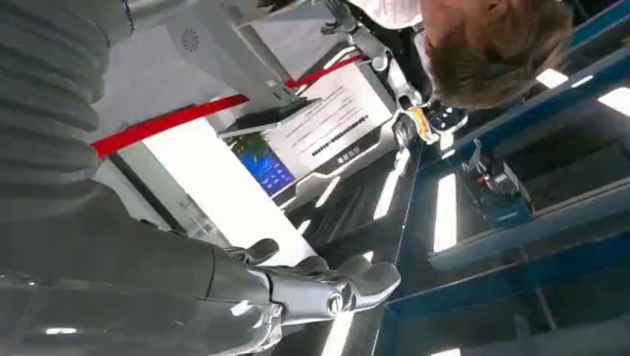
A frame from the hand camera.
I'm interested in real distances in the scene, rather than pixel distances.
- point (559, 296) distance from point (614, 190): 0.71 metres
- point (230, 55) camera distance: 1.32 metres
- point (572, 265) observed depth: 1.94 metres
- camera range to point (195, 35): 1.33 metres
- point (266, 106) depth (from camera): 1.38 metres
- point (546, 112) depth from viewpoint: 3.17 metres
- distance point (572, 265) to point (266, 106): 2.04 metres
